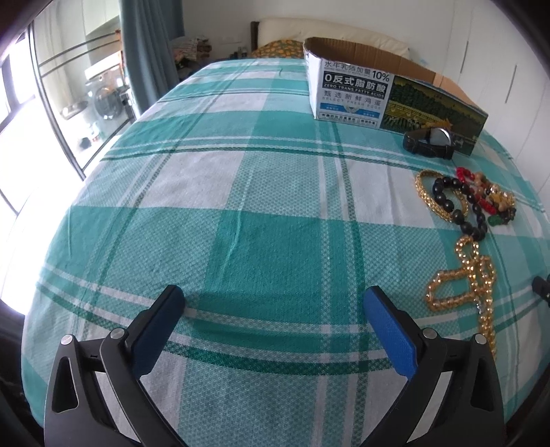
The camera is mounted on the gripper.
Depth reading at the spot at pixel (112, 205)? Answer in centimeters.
15.3
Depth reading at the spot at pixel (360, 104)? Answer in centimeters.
20.6
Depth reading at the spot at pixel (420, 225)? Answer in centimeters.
14.1
